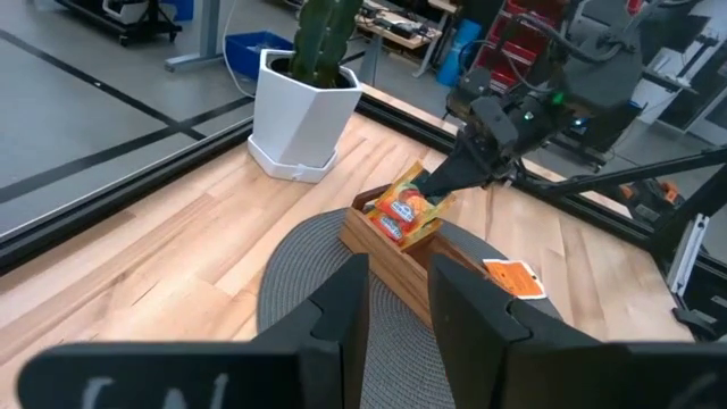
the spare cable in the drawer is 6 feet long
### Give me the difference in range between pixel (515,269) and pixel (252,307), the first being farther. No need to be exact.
~6 inches

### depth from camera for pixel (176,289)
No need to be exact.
~13 inches

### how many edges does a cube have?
12 edges

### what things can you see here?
a potted cactus, a wooden box, some orange packets, a round grey placemat, a wooden table, robot grippers and a blue bin.

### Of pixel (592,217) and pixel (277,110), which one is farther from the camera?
Pixel (592,217)

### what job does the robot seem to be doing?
handling packets at a wooden box

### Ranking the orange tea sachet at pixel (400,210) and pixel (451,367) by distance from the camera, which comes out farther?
The orange tea sachet at pixel (400,210)

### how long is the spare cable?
the spare cable is 6 feet long.

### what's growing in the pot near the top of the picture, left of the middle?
a cactus

